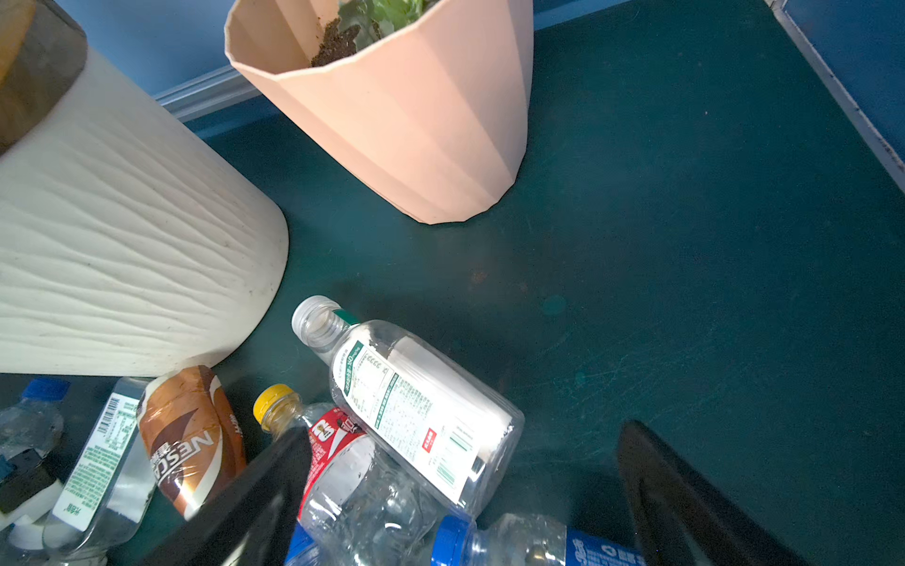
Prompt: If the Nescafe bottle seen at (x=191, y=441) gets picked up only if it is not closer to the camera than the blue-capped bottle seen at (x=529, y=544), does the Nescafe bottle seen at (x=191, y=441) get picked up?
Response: yes

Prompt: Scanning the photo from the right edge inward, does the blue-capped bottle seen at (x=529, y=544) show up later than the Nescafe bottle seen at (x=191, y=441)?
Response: no

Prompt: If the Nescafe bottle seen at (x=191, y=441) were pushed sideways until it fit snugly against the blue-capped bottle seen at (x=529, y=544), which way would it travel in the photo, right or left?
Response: right

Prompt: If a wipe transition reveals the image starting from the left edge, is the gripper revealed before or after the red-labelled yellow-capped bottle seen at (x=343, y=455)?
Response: after

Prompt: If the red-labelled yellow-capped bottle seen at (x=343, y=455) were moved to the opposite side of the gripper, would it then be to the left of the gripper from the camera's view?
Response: no

